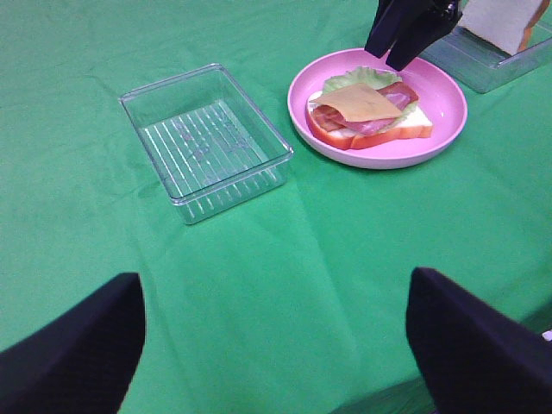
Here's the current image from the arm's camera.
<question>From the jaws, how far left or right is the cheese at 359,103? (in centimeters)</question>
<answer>Estimate: 10.7 cm to the right.</answer>
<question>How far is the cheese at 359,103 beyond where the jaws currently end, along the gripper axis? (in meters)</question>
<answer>Approx. 0.407 m.</answer>
